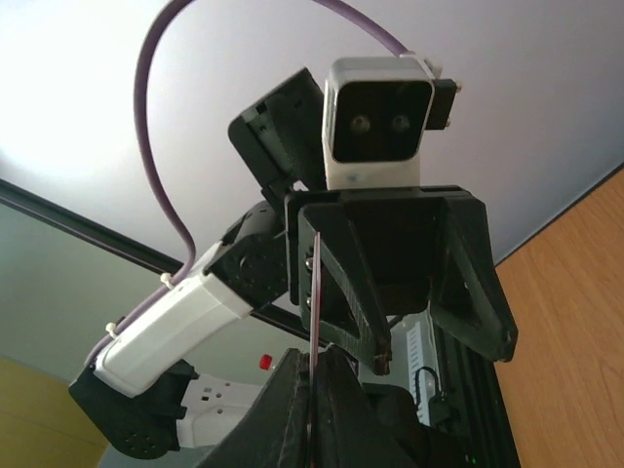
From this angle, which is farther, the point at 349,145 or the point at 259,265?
the point at 259,265

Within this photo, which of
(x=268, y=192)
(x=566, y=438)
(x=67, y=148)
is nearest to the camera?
(x=268, y=192)

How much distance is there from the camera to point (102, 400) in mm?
358

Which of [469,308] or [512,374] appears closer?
[469,308]

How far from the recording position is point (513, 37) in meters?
0.427

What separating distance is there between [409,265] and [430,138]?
36.2cm

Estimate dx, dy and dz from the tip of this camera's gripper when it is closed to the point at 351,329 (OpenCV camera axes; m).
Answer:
(0.015, 0.007, 0.062)

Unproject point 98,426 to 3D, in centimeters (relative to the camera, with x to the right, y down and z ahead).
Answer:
(-20.8, 19.0, 36.9)

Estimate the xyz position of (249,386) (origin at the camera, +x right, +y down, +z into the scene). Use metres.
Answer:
(-0.071, 0.175, 0.431)

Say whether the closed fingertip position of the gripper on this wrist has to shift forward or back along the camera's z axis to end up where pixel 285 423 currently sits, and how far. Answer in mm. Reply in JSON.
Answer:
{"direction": "back", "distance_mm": 38}

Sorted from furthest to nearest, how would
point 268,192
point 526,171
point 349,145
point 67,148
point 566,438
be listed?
point 67,148 → point 526,171 → point 566,438 → point 268,192 → point 349,145

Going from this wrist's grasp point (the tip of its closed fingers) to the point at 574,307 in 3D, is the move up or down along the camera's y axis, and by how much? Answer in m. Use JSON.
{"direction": "down", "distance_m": 0.050}

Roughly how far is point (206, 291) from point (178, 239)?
43.6 centimetres

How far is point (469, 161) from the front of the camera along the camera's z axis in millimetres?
525

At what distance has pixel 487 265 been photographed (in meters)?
0.153

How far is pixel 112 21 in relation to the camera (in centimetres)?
48.3

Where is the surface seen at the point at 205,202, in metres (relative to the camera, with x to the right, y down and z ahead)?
(-0.179, -0.050, 0.642)

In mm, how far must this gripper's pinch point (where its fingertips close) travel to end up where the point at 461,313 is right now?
105

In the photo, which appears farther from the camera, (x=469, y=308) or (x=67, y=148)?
(x=67, y=148)

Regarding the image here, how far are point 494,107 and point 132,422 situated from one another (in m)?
0.542

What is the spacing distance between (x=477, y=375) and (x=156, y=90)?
57.9cm

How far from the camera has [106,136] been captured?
0.592 m

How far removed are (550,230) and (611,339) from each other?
17.0 cm

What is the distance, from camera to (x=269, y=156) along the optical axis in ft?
0.872

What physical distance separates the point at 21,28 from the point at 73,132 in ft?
0.479

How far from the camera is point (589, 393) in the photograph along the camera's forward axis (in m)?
0.357

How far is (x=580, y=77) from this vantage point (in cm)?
44.0
